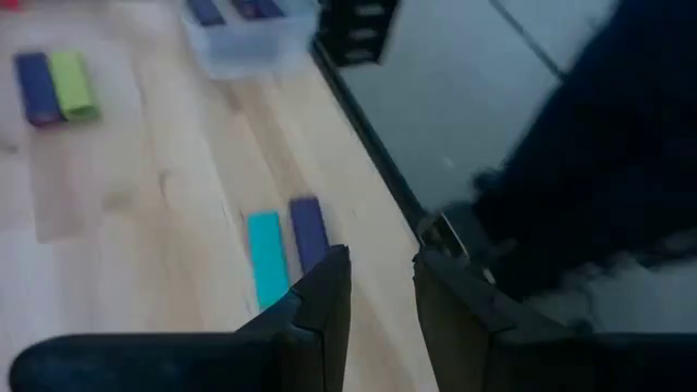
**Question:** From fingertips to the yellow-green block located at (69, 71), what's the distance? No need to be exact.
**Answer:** 36 centimetres away.

